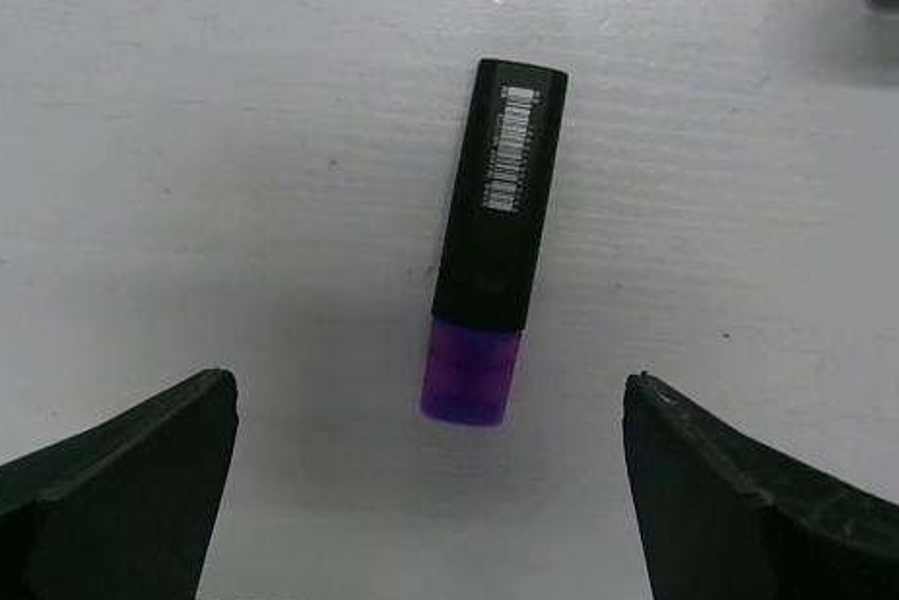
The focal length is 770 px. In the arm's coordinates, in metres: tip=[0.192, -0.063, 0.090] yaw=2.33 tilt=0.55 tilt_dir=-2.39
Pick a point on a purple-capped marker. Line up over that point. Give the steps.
Purple-capped marker: pixel (490, 243)
Where the gripper would land: (436, 280)
Gap right in the image ≈ 0.015 m
Gap up in the image ≈ 0.012 m
Image right, in the arm's axes = (cos(yaw), sin(yaw)) = (cos(2.33), sin(2.33)) = (-0.688, 0.725)
Image up, in the arm's axes = (-sin(yaw), cos(yaw)) = (-0.725, -0.688)
Move = gap right · image right + gap up · image up = 0.015 · (-0.688, 0.725) + 0.012 · (-0.725, -0.688) = (-0.019, 0.003) m
New position = tip + move = (0.192, -0.063) + (-0.019, 0.003) = (0.173, -0.060) m
Distance to move = √((-0.019)² + 0.003²) = 0.019 m
Already lined up (within 0.02 m)? 0.019 < 0.02, so yes
